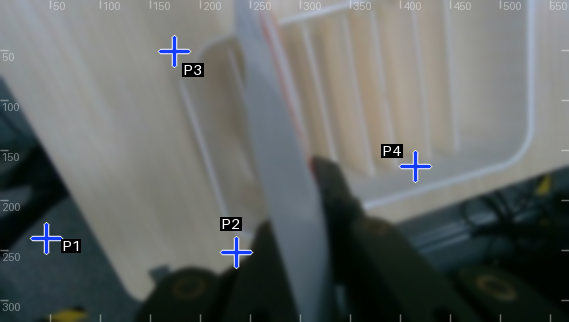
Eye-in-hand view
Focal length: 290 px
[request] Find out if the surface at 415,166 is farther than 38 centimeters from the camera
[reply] No.
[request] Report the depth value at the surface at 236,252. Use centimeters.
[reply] 32 centimeters.
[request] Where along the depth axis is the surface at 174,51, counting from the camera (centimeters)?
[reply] 26 centimeters.
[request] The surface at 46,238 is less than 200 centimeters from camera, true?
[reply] Yes.
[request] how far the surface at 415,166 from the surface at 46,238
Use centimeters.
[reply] 113 centimeters.
